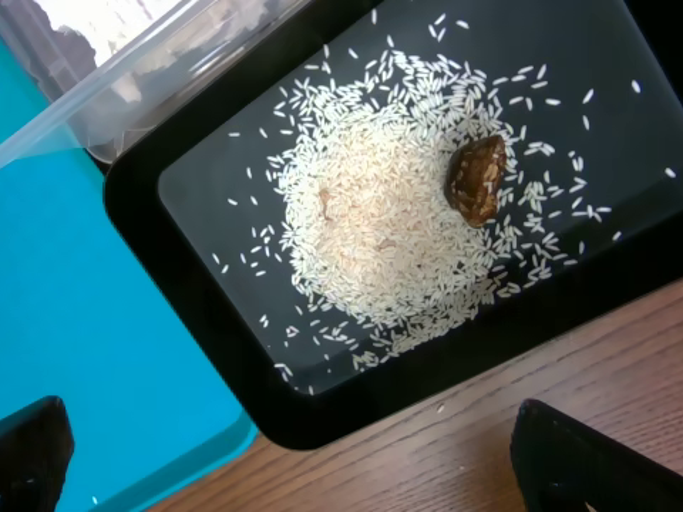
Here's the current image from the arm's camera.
Is the black tray near (680,243) to the gripper's left or to its right?
a) left
b) right
Answer: b)
what depth is the black tray near (680,243) at
a) 41 centimetres
b) 21 centimetres
c) 11 centimetres
Answer: b)
